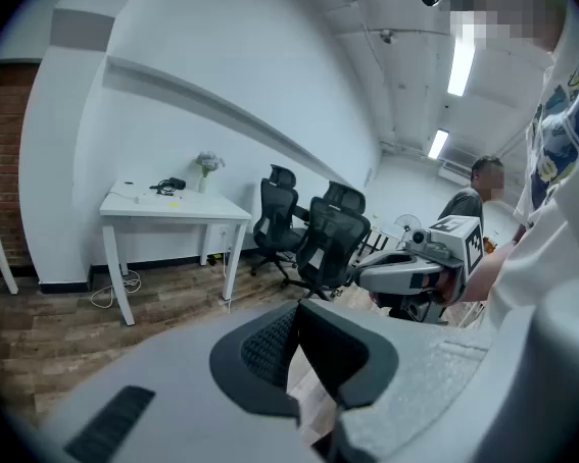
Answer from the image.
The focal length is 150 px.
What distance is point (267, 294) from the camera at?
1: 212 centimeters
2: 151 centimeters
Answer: 2
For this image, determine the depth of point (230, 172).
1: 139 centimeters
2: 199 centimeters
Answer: 1
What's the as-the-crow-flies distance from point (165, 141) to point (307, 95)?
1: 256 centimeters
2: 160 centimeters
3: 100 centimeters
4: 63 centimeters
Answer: 2
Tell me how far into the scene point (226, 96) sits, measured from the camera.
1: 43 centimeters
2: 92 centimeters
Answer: 2
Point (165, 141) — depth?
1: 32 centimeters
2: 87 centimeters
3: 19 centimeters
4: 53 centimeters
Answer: 2
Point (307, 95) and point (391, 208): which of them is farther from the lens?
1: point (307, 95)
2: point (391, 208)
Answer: 2
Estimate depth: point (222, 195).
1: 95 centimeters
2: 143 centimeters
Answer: 2
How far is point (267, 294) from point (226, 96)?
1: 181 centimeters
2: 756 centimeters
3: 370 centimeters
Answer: 1
